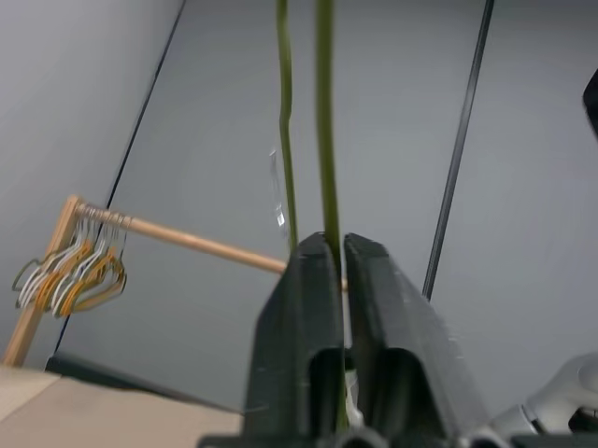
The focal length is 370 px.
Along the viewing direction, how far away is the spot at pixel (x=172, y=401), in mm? about 710 millimeters
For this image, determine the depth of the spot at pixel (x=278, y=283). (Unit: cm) about 8.1 centimeters
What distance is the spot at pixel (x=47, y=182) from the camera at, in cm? about 102.7 centimeters
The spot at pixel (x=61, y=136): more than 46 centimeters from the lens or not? yes
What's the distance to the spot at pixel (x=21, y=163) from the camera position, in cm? about 92.3 centimeters
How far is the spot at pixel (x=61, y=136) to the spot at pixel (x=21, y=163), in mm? about 147 millimeters
